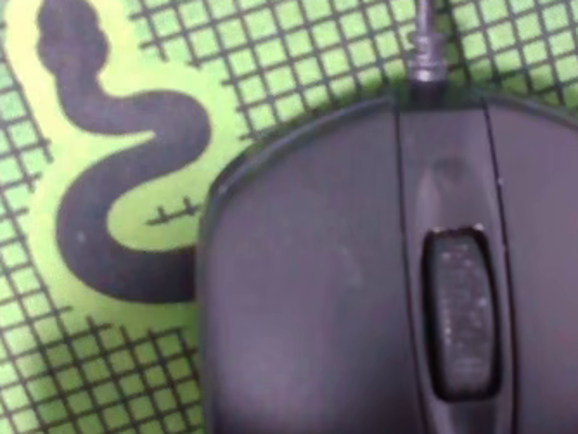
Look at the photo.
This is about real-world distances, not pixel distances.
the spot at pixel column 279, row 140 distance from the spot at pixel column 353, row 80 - 0.5 inches
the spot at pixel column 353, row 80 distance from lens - 5.2 inches
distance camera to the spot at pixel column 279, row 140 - 4.9 inches
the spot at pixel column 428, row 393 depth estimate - 4.6 inches
